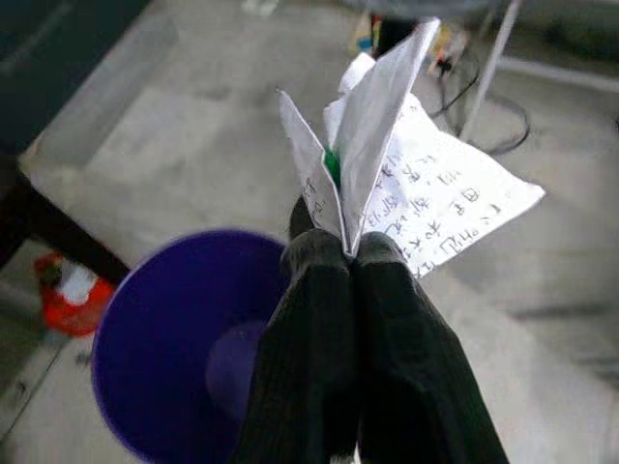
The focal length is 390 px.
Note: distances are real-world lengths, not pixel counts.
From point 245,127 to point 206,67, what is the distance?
0.736ft

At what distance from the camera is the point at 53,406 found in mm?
682

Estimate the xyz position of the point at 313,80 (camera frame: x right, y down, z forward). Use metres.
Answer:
(0.012, -0.365, 0.951)

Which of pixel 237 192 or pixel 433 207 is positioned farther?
pixel 237 192

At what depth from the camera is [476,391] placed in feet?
0.20

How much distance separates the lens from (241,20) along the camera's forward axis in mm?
1060

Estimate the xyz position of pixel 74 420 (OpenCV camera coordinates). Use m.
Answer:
(-0.396, 0.321, 0.668)

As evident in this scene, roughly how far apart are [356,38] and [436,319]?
1088 mm

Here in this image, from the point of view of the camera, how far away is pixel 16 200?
1.263 ft

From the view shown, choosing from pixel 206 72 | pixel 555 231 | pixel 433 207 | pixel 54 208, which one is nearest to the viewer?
pixel 433 207

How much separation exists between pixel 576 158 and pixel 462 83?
0.30 meters

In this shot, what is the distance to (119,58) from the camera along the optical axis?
101.5 centimetres

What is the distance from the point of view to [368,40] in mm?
1014

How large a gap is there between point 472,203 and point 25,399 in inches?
33.01

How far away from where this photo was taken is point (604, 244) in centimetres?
80.4

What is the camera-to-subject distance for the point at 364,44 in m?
1.00

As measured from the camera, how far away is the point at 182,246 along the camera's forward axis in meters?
0.48

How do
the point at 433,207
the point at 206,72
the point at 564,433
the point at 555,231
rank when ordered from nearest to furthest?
the point at 433,207
the point at 564,433
the point at 555,231
the point at 206,72

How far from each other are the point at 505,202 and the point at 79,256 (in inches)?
20.49

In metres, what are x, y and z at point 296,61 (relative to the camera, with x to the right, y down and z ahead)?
(-0.031, -0.427, 0.983)

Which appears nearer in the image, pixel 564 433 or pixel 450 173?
pixel 450 173

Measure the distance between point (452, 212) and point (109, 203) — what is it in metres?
0.87

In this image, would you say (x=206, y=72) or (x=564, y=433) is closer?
(x=564, y=433)
